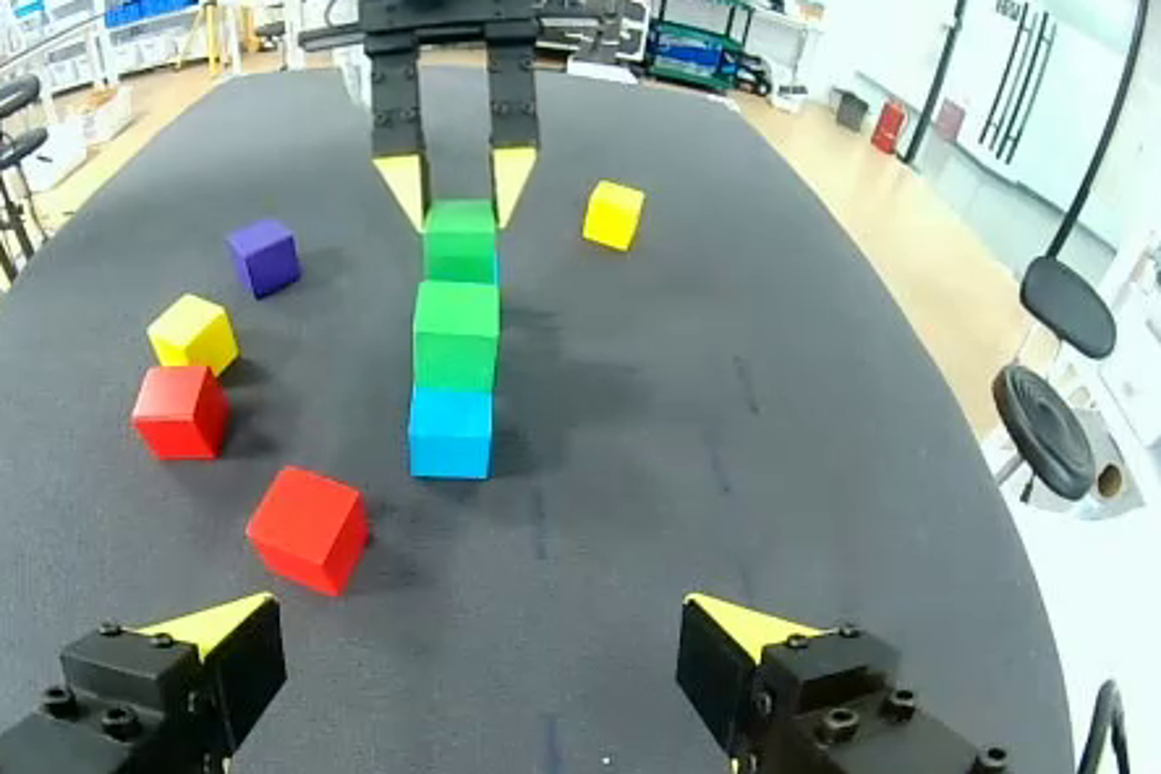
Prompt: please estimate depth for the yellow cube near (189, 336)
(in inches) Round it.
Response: About 9 inches

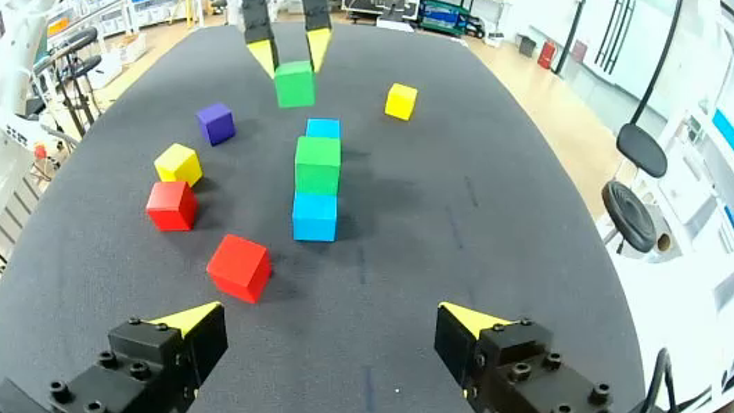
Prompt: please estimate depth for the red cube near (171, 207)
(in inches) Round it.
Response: About 8 inches

